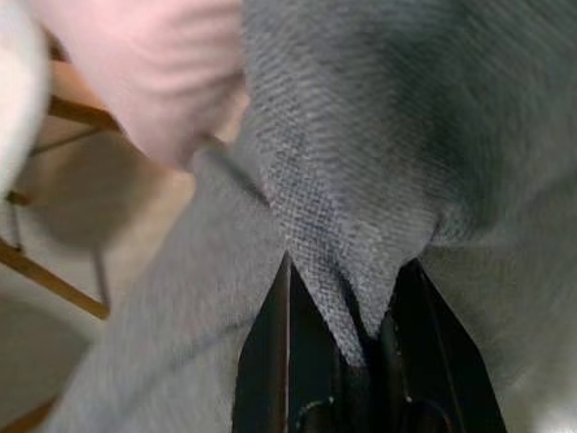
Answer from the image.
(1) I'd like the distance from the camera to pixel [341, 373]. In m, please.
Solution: 0.072 meters
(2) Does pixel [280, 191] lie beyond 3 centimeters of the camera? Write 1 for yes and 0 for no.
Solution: 1
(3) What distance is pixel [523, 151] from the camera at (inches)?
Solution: 2.9 inches
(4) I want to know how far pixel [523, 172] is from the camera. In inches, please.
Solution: 2.9 inches
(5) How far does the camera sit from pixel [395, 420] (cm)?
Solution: 7.2 centimeters
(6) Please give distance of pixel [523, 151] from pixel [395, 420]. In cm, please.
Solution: 4.1 centimeters
